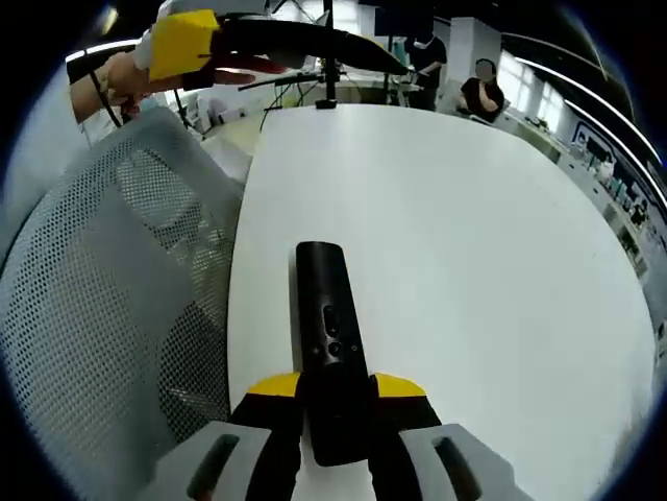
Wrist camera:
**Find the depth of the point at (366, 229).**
approximately 20.9 centimetres

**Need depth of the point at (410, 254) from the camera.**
approximately 19.0 centimetres

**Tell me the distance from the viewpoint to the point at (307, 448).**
approximately 9.2 centimetres

